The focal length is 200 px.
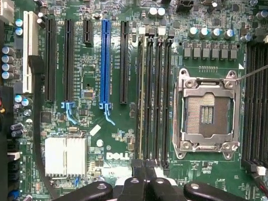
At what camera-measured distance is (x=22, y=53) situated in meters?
0.23

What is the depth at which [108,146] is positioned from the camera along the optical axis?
229mm

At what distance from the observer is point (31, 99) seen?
0.738 ft

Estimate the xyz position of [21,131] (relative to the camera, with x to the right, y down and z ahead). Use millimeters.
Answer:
(-128, 35, 225)

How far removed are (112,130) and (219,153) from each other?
127 mm

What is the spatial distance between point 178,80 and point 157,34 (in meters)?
0.06

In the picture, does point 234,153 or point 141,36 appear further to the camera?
point 234,153

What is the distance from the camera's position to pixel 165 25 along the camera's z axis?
0.23 m

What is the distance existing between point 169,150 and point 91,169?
9.3 cm

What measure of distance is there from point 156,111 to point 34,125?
0.14 m

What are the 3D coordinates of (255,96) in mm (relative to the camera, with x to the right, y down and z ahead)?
(140, -4, 232)

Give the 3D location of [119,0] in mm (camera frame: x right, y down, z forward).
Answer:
(-16, -113, 227)

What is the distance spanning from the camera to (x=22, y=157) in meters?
0.23

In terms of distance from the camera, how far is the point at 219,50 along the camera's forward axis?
0.749 ft

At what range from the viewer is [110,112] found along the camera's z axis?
0.23 metres

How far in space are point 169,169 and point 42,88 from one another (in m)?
0.17

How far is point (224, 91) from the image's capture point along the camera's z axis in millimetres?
226

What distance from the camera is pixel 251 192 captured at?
235 mm

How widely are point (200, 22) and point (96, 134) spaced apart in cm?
17.4
